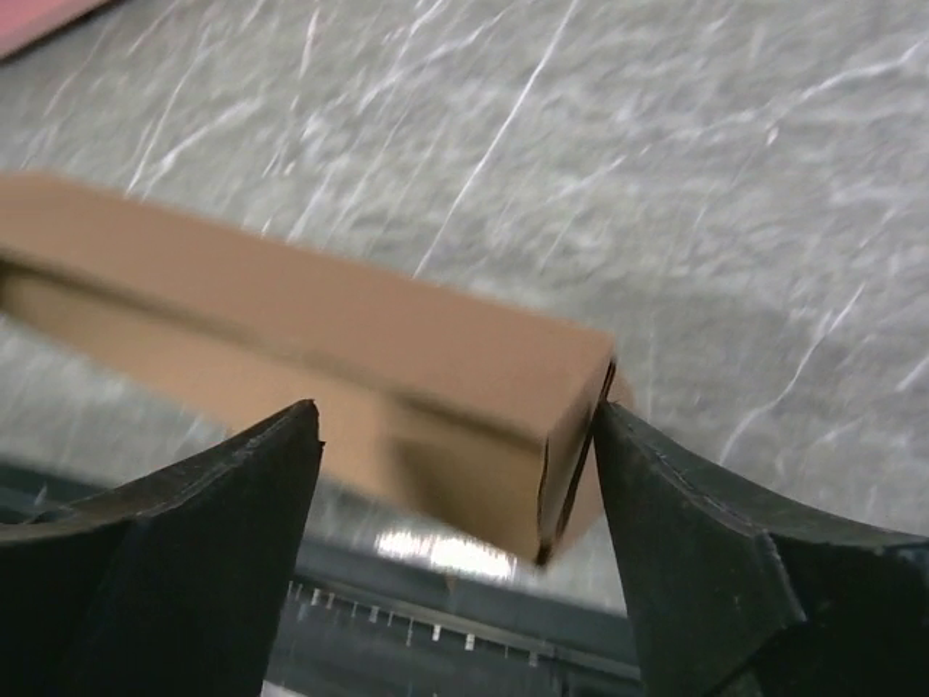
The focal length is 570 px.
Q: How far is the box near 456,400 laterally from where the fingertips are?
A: Maybe 0.1 centimeters right.
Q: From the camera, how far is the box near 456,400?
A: The box near 456,400 sits about 13.3 centimeters away.
